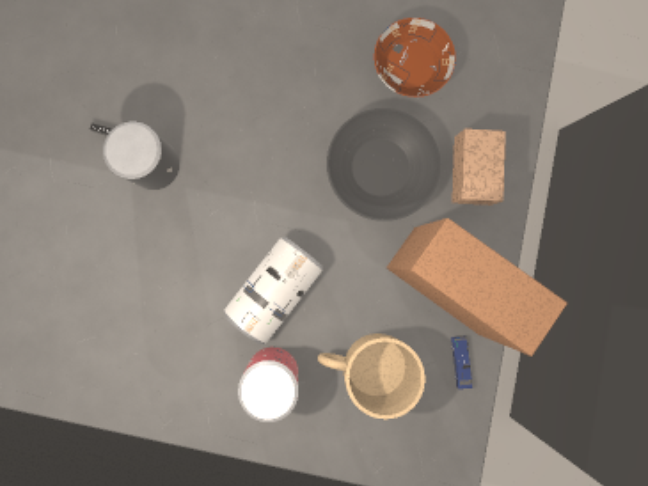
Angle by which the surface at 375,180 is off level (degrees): 0 deg
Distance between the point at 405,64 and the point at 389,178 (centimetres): 15.5 cm
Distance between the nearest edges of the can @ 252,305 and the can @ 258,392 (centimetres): 0.9 cm
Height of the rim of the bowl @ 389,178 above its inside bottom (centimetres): 2.9 cm
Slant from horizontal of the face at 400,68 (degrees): 1 deg
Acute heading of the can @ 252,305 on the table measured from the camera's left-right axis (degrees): 52 deg
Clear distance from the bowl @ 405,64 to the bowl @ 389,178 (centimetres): 2.1 cm
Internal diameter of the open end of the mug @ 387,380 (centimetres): 8.2 cm
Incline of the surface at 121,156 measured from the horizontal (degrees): 0 deg
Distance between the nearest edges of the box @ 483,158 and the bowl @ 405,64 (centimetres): 6.0 cm
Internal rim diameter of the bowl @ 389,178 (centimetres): 13.8 cm
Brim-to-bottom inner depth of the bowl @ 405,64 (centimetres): 3.1 cm
